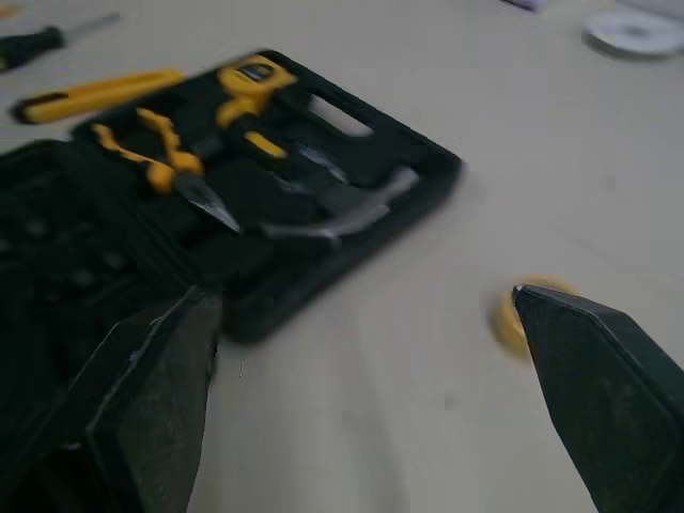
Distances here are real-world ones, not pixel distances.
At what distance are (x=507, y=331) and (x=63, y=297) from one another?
241mm

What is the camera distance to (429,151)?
0.29 metres

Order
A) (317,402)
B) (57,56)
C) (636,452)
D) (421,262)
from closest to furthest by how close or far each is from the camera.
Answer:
(636,452) → (317,402) → (421,262) → (57,56)

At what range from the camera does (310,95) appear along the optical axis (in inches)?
13.59

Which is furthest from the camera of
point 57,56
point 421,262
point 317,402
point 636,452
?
point 57,56

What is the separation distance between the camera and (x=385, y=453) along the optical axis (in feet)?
0.62

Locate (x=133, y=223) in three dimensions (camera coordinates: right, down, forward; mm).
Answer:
(-125, -21, 251)

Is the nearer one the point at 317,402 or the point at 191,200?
the point at 317,402

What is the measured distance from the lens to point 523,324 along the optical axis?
0.10 m

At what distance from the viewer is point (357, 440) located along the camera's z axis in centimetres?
19.1

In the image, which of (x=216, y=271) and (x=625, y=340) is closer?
(x=625, y=340)

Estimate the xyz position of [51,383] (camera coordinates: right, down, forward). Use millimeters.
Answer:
(-138, 60, 200)

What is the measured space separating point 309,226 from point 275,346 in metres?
0.07

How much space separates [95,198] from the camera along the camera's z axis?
0.865ft

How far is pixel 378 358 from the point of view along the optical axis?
217 millimetres

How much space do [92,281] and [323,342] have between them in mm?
135

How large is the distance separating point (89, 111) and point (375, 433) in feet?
1.20

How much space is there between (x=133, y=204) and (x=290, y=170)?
0.332 feet

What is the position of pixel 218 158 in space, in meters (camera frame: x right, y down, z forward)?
(-0.088, -0.072, 0.301)

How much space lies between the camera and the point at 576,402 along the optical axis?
2.96 inches

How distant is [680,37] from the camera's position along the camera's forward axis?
42.9 centimetres

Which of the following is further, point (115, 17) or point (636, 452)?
point (115, 17)

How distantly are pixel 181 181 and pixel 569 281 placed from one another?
0.25m
